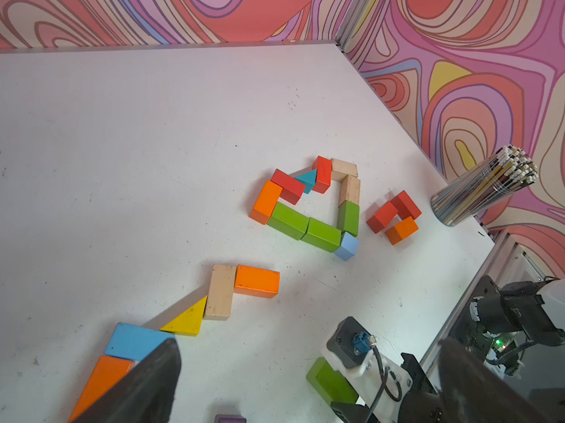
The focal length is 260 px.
Which one is closer to the lens, pixel column 100, row 6 or pixel column 14, row 284, in this image?
A. pixel column 100, row 6
B. pixel column 14, row 284
B

Guess how far pixel column 455, row 44 is from the lens.
A. 178 mm
B. 1096 mm
C. 599 mm
D. 327 mm
C

Order pixel column 123, row 312 and pixel column 404, row 391 by distance to the camera: which is closest?
A. pixel column 123, row 312
B. pixel column 404, row 391
B

What's the camera depth reading for pixel column 375, row 168?
A. 584 mm
B. 1071 mm
A

